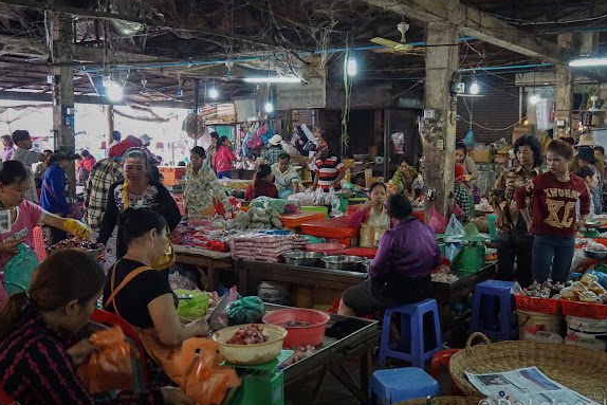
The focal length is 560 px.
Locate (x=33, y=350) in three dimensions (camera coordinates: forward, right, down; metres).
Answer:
(2.08, -0.99, 0.54)

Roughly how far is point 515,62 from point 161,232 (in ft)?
41.4

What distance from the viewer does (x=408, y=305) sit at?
5.33 m

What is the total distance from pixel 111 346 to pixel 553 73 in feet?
50.8

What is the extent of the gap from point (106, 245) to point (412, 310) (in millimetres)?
3006

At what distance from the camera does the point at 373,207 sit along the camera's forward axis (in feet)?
23.0

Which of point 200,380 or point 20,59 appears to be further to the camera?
point 20,59

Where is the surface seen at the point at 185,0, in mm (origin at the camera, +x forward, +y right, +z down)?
(10114, -2121, -3637)

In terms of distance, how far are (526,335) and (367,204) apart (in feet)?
8.03

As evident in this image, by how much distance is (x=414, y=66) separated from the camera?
14527 mm

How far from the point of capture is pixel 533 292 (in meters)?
5.31

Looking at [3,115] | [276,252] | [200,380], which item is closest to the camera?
[200,380]

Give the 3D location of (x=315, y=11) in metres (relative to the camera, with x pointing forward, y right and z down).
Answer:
(9.57, 0.21, -3.28)

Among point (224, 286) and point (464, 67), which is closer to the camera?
point (224, 286)

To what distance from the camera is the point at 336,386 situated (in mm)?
5087

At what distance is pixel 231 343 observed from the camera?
3.03 m

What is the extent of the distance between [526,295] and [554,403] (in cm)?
238

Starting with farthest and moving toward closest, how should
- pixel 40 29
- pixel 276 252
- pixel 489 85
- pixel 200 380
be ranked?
pixel 489 85, pixel 40 29, pixel 276 252, pixel 200 380

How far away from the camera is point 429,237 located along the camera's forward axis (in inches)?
211

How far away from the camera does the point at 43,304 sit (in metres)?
2.21

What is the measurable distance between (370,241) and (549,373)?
142 inches

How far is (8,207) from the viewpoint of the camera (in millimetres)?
4469

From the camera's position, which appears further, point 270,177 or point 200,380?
point 270,177
